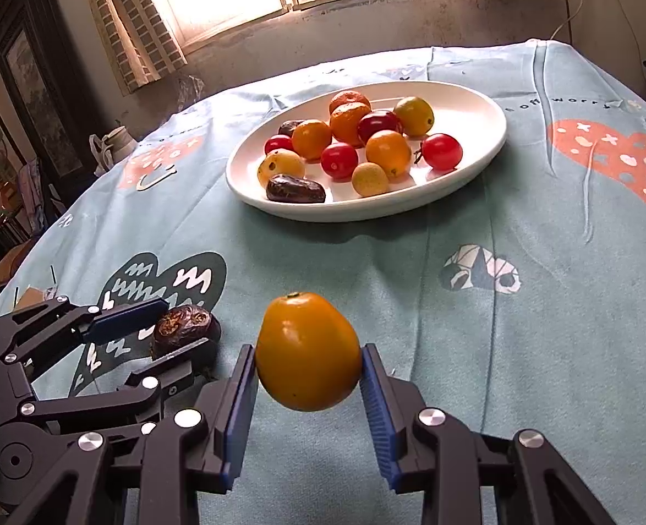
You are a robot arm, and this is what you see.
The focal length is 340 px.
The smooth orange-yellow fruit near (308,350) appears at a camera distance of 10 cm.
The spot at (453,100) sits 30 cm from the camera.
In this image, the depth of the spot at (493,42) is roughly 81 cm.
The distance from the camera to the spot at (335,214) comes out to 21 cm.
Checking the spot at (388,468) against the spot at (574,140), the farther from the camera turns out to be the spot at (574,140).
The camera sees the spot at (255,212) at a depth of 28 cm.
The distance from the camera to the spot at (50,116) comes out to 117 cm.
The distance from the smooth orange-yellow fruit near (308,350) to the spot at (50,116) is 190 cm.
